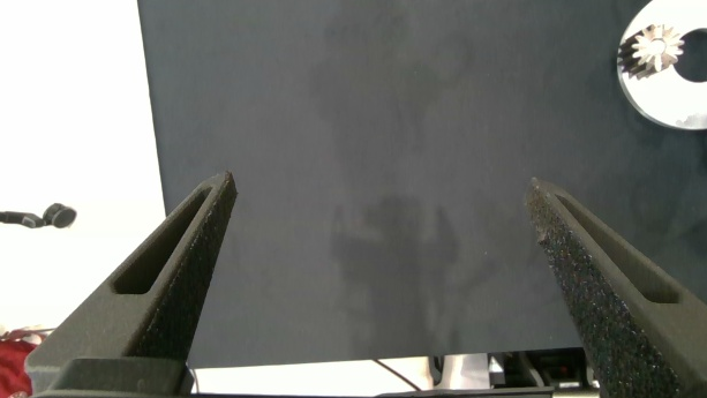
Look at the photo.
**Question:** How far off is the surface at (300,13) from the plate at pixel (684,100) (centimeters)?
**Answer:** 40.4 centimeters

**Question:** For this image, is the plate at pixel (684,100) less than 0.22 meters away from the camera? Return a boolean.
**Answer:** False

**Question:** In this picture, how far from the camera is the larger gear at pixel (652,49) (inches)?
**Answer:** 14.0 inches

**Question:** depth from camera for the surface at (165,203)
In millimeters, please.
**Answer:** 439 millimeters

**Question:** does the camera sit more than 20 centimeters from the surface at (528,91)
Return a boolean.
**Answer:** True

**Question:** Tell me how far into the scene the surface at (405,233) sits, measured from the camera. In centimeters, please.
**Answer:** 41.1 centimeters

